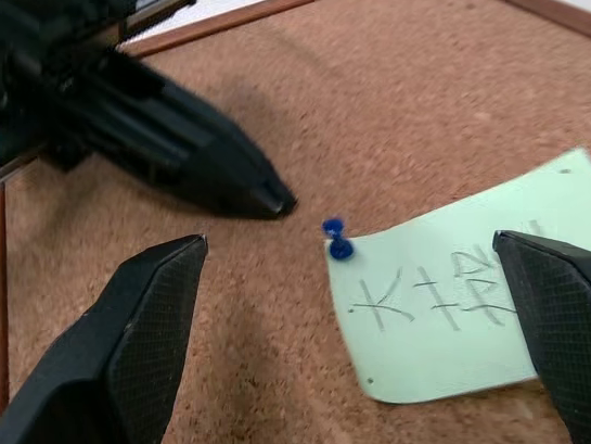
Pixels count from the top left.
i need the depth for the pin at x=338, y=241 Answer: 12.6 centimeters.
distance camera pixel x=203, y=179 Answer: 13.0 centimeters.
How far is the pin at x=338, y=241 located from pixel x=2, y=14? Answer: 11.0 centimeters.
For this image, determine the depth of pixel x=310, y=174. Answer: 15.4 centimeters.
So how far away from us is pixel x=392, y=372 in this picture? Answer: 10.4 centimeters.
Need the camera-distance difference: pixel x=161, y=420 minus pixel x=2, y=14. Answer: -3.7 centimeters.
